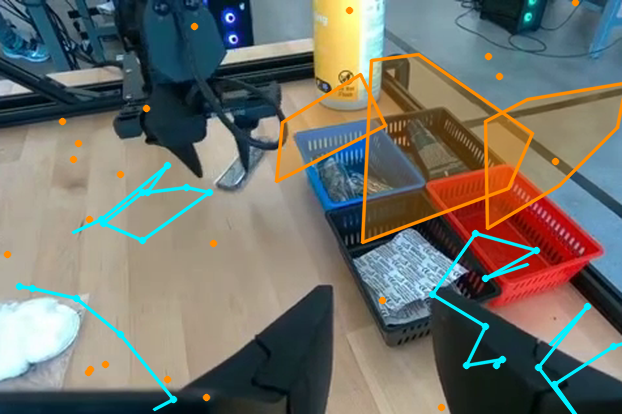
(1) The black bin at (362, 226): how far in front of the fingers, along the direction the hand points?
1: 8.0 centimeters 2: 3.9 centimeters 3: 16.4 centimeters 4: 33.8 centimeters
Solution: 4
